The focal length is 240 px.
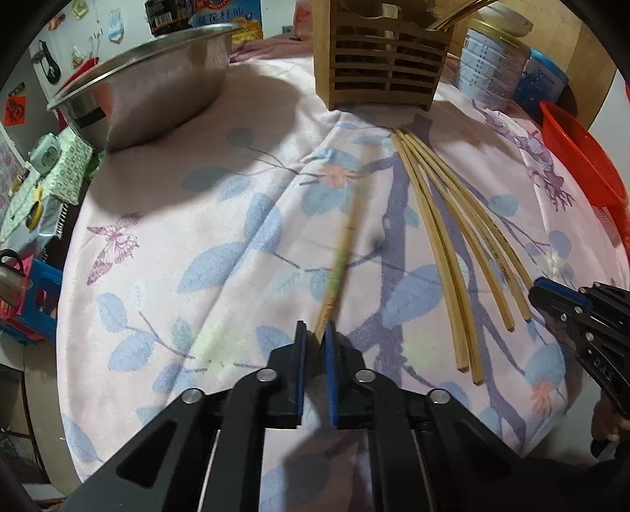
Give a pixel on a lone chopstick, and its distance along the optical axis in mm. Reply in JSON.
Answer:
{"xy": [346, 244], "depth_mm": 152}

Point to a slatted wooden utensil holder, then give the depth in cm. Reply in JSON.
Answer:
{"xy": [384, 67], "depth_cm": 18.2}

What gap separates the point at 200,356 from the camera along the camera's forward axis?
0.393 feet

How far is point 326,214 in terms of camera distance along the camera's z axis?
0.162 meters

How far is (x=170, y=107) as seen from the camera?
17.7cm

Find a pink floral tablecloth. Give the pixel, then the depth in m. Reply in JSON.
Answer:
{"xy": [197, 220], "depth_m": 0.159}

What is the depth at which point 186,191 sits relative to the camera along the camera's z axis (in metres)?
0.171

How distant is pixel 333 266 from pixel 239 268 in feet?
0.187

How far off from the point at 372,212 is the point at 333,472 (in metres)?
0.164

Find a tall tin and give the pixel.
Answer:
(492, 67)

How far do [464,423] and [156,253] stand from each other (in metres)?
0.196

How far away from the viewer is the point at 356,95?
212mm

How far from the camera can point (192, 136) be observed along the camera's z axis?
0.674 ft

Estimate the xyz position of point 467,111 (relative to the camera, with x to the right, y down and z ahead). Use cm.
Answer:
(23.3, -24.1, 26.0)

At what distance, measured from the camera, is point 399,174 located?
182mm

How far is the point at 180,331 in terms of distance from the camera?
0.411 feet

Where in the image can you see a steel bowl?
[150, 90]

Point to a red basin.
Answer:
(582, 165)

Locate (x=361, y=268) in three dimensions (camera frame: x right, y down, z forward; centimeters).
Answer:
(2.7, 0.0, 14.5)

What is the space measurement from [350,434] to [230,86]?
405 millimetres

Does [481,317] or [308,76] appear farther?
[308,76]

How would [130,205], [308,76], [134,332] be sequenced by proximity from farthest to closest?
[308,76] → [130,205] → [134,332]
